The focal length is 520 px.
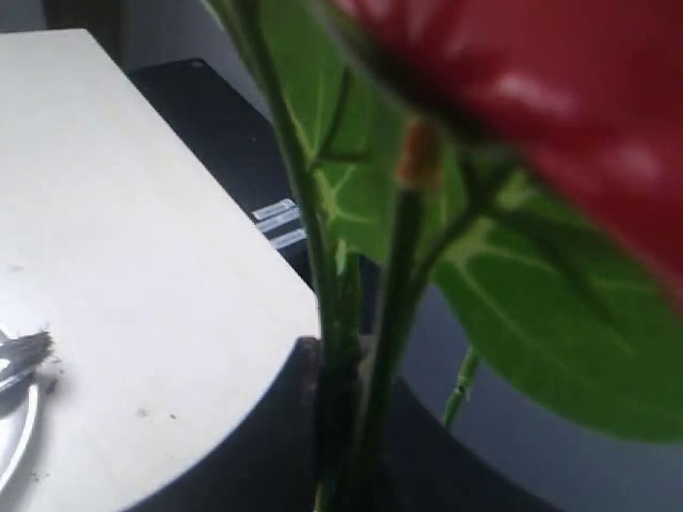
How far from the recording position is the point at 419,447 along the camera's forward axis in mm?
74

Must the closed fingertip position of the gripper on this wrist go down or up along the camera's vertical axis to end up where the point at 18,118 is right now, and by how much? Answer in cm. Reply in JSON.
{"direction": "up", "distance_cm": 15.3}

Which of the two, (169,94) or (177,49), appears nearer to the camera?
(169,94)

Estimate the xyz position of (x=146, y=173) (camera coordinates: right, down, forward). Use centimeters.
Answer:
(-19.8, -6.2, 54.1)

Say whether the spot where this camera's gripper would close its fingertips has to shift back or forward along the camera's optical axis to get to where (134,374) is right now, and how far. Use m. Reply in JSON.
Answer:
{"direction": "forward", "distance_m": 0.260}

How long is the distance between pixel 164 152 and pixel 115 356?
26.0 centimetres

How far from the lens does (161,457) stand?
0.34m

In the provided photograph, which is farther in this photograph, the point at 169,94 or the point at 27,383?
the point at 169,94

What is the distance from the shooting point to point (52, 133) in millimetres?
553

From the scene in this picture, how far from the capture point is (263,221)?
2.661 ft

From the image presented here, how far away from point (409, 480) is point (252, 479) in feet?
0.06

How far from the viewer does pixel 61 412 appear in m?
0.35

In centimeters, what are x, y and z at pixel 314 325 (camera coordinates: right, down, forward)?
(-2.2, 7.8, 44.7)

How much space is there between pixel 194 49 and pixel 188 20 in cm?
6.2

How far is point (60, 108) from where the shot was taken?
58.8cm

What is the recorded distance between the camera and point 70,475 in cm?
32.4

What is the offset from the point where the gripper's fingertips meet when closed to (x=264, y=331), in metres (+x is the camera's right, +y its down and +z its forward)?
(-0.062, 0.048, 0.311)

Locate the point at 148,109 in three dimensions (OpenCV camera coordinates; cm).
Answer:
(-22.6, -14.7, 62.5)

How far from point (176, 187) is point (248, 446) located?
1.616 feet

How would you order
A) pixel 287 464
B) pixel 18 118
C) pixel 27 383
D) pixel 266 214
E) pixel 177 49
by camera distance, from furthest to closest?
pixel 177 49
pixel 266 214
pixel 18 118
pixel 27 383
pixel 287 464

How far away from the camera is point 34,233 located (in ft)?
1.49

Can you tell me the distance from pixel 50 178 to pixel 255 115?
551mm

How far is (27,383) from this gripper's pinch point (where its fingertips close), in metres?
0.31

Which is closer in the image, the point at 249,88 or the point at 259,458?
the point at 259,458

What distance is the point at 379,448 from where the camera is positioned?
7.3cm

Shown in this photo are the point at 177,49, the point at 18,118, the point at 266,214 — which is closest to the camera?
the point at 18,118

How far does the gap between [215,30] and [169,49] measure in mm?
263
